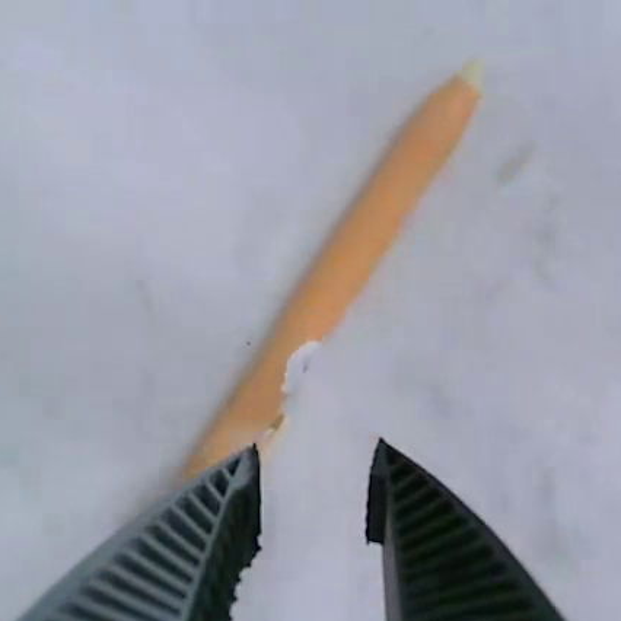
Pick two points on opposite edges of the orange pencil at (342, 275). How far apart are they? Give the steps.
Physical size ≈ 1.2 cm
Edge pixels: (317, 259), (361, 287)
Size in the image = √((361 - 317)² + (287 - 259)²) = 52 px
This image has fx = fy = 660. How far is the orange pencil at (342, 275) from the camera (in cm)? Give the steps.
Depth = focal length × physical size / size in the image = 660 × 1.2 / 52 = 15.2 cm
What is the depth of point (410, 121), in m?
0.145
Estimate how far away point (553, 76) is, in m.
0.140
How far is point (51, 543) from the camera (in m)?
0.160
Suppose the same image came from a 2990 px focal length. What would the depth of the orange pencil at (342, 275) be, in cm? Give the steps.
Depth = focal length × physical size / size in the image = 2990 × 1.2 / 52 = 69.0 cm
